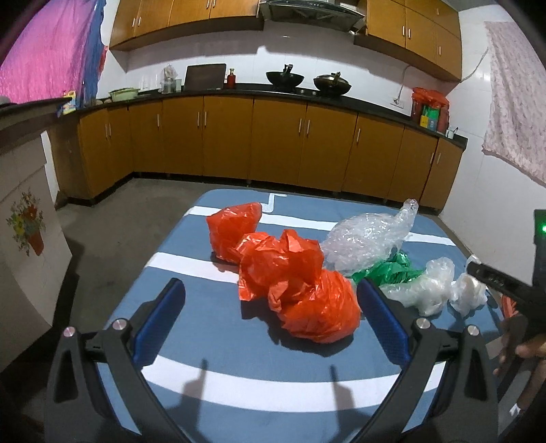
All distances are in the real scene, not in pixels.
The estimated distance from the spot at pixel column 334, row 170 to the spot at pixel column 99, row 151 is one hundred eighty-eight centimetres.
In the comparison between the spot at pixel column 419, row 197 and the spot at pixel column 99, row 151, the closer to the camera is the spot at pixel column 99, row 151.
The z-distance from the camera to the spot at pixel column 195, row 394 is eleven centimetres.
